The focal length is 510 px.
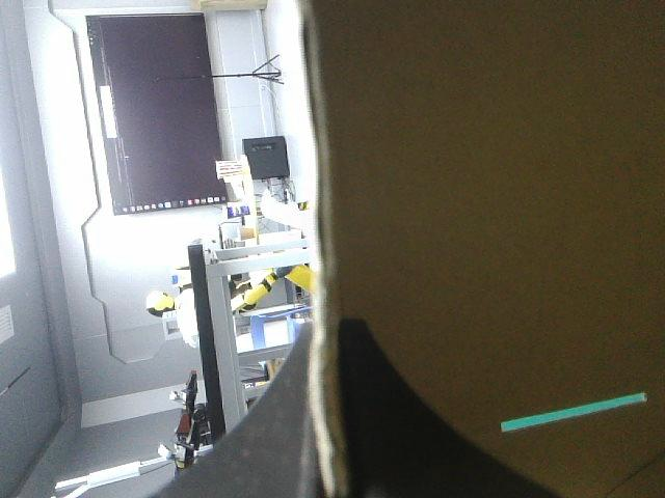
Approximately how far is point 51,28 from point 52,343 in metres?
2.73

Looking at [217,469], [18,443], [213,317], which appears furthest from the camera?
[18,443]

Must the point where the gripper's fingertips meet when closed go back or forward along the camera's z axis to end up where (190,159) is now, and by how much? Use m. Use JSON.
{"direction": "forward", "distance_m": 4.591}

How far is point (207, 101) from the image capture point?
15.562 ft

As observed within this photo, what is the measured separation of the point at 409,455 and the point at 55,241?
506.5cm

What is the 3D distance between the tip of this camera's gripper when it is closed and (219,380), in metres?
1.61

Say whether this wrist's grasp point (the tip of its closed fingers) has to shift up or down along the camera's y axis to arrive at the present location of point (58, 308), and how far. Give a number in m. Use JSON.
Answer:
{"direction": "down", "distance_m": 0.724}

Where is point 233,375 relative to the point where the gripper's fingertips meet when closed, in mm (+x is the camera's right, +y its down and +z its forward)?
(-306, 456, 1531)

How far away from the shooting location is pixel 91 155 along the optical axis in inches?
178.17

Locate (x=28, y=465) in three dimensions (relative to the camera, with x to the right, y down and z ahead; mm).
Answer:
(-2432, 1970, 4208)

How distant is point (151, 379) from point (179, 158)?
6.924ft

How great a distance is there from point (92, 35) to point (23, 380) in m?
2.92

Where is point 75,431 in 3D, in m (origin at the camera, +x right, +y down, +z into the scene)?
(-2.299, 1.894, 4.720)

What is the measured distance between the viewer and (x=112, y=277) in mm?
4701

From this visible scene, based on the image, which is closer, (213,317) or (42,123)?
(213,317)

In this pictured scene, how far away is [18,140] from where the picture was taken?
426.9 centimetres

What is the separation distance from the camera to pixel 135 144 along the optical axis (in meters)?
4.56

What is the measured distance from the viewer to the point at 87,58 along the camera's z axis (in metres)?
4.46

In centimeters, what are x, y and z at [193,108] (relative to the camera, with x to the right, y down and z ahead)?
(-122.7, -105.3, 470.3)

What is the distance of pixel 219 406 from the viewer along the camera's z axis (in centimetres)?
163.3

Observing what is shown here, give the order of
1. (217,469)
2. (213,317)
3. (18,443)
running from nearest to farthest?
(217,469) < (213,317) < (18,443)

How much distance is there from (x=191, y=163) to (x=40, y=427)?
2606 millimetres

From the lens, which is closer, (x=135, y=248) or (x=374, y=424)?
(x=374, y=424)

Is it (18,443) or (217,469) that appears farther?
(18,443)

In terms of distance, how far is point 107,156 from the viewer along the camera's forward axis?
4.52 meters

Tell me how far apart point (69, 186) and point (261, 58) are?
2123 mm

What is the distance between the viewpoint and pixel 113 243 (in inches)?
183.92
